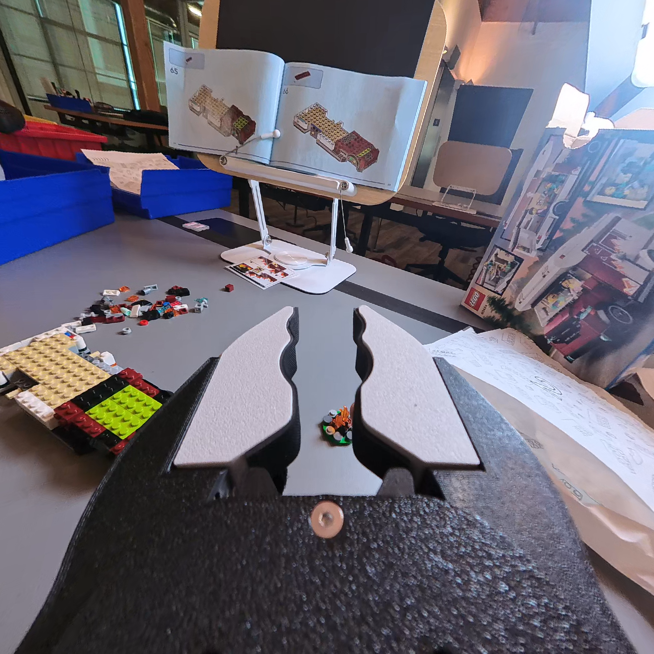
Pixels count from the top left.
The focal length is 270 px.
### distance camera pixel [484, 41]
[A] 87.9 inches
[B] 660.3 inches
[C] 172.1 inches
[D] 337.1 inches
[C] 172.1 inches

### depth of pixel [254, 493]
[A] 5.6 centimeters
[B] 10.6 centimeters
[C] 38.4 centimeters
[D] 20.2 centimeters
[A] 5.6 centimeters

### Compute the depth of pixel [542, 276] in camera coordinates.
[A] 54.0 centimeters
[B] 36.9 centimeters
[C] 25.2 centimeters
[B] 36.9 centimeters

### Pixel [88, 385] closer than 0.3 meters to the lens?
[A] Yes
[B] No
[A] Yes

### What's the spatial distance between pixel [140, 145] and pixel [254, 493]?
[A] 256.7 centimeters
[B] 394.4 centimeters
[B] 394.4 centimeters

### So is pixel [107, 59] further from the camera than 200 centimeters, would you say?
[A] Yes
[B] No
[A] Yes

